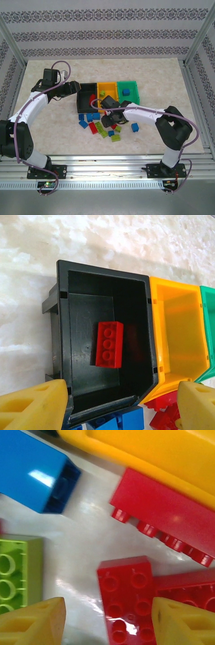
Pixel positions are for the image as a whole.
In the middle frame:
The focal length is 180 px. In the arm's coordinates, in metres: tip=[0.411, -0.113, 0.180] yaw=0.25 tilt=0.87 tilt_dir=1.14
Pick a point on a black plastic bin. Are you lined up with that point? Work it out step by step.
Black plastic bin: at (63, 327)
Where the gripper would land if lowered straight down: (67, 375)
Offset right in the image ≈ -0.008 m
Offset up in the image ≈ 0.043 m
Image right, in the arm's axes = (cos(yaw), sin(yaw)) = (cos(0.25), sin(0.25)) = (0.969, 0.247)
Image up, in the arm's axes = (-sin(yaw), cos(yaw)) = (-0.247, 0.969)
Move = offset right × image right + offset up × image up = -0.008 × (0.969, 0.247) + 0.043 × (-0.247, 0.969) = (-0.018, 0.040) m
Goal = tip + move = (0.411, -0.113) + (-0.018, 0.040) = (0.393, -0.073) m
Length of the move = √((-0.018)² + 0.040²) = 0.044 m
Lined up (within 0.02 m)? 0.044 ≥ 0.02, so no
